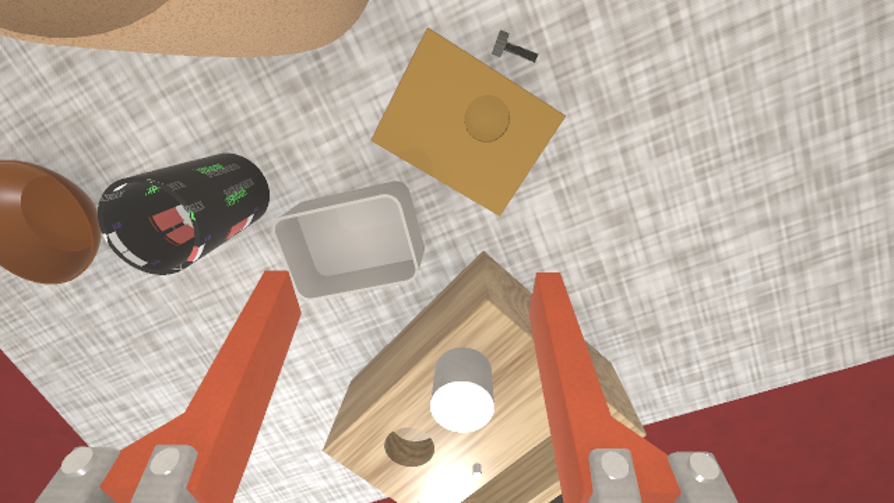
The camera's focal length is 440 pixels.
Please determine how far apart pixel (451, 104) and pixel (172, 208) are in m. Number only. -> 0.197
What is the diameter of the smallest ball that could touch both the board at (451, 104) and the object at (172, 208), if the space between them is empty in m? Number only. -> 0.086
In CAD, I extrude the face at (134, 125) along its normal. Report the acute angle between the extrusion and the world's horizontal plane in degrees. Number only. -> 90
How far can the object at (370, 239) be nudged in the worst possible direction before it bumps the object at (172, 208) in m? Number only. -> 0.019
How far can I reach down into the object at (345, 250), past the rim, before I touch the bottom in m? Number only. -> 0.038
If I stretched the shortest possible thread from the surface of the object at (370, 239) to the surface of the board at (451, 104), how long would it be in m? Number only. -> 0.018
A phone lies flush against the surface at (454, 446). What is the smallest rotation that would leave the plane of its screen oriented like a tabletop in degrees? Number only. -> 0
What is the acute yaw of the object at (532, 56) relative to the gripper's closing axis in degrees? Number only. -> 20
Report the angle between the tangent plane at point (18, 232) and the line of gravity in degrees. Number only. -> 38
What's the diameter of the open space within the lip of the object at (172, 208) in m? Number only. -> 0.050
